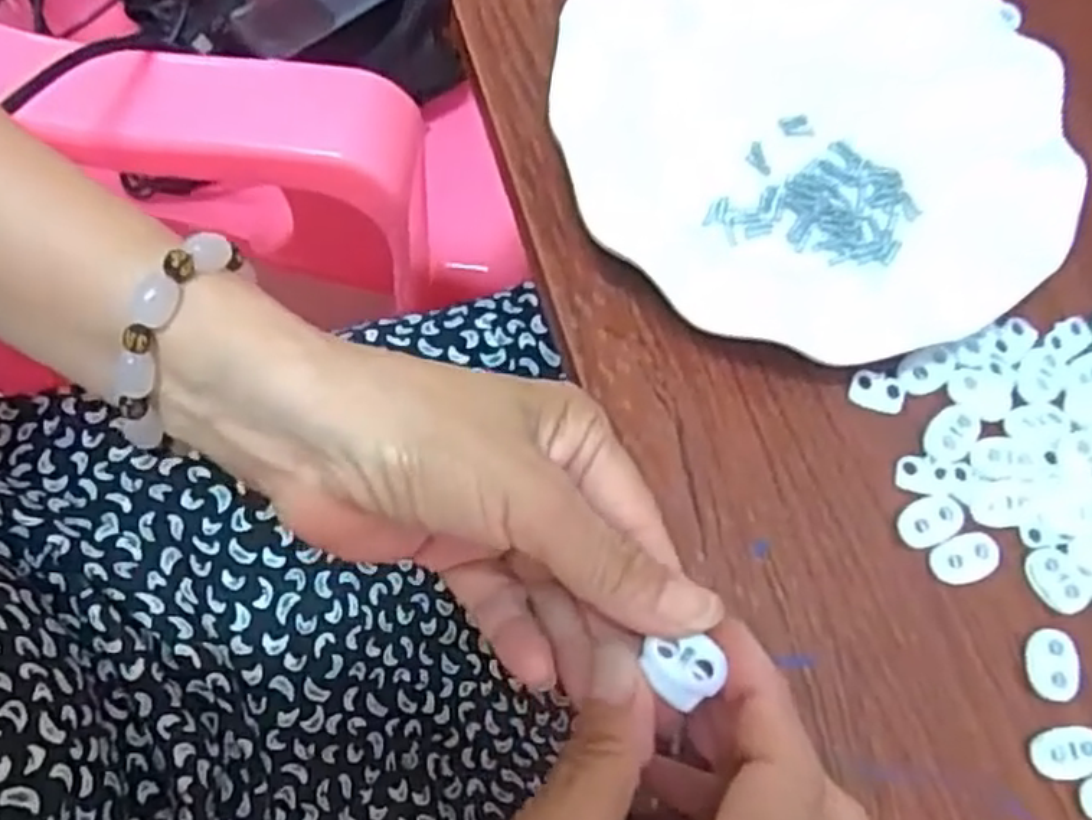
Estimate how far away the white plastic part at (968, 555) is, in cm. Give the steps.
Opposite edges: (927, 559), (1000, 559)
Real size ≈ 2.5 cm
Apparent size = 1000 - 927 = 73 px
Focal length ≈ 920 px
Distance from the camera = focal length × real size / apparent size = 920 × 2.5 / 73 = 31.5 cm
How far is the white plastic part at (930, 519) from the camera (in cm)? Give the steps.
Opposite edges: (896, 521), (965, 521)
Real size ≈ 2.3 cm
Apparent size = 965 - 896 = 69 px
Distance from the camera = focal length × real size / apparent size = 920 × 2.3 / 69 = 30.7 cm
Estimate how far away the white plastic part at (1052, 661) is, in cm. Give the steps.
Opposite edges: (1053, 628), (1053, 703)
Real size ≈ 2.4 cm
Apparent size = 703 - 628 = 75 px
Distance from the camera = focal length × real size / apparent size = 920 × 2.4 / 75 = 29.4 cm
